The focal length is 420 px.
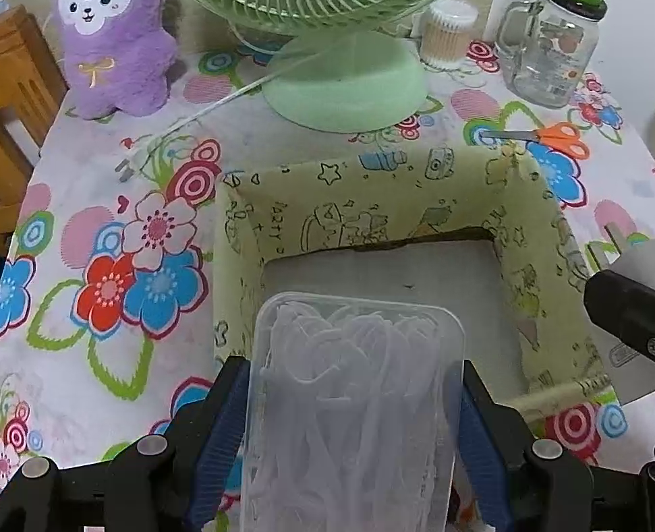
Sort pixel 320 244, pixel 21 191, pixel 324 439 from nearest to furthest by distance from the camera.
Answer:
1. pixel 324 439
2. pixel 320 244
3. pixel 21 191

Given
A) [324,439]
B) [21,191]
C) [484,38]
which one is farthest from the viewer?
[21,191]

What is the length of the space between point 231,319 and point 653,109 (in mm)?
847

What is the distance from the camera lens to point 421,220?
276mm

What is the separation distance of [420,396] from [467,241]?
0.223m

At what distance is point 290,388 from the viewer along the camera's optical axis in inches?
4.34

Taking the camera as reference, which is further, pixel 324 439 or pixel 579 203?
pixel 579 203

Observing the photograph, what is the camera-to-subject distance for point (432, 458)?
0.101 metres

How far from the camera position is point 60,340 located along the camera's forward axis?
28.1 cm

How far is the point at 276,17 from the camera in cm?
24.3

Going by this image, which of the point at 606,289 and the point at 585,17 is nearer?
the point at 606,289

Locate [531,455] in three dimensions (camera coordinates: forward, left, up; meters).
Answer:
(0.070, -0.041, -0.038)

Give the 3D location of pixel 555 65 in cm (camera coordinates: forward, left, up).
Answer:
(34.4, -23.4, 20.7)

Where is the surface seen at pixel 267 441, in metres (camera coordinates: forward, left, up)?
(0.105, 0.017, -0.048)

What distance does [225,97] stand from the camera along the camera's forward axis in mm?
401

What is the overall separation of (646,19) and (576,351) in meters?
0.590

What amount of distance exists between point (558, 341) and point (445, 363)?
0.145 meters

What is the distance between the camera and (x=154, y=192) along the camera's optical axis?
346 millimetres

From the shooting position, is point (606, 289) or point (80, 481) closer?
point (80, 481)

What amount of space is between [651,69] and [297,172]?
0.694 meters

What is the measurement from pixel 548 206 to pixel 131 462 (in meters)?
0.239

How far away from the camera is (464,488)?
23.2cm

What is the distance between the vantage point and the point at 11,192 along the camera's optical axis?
542mm
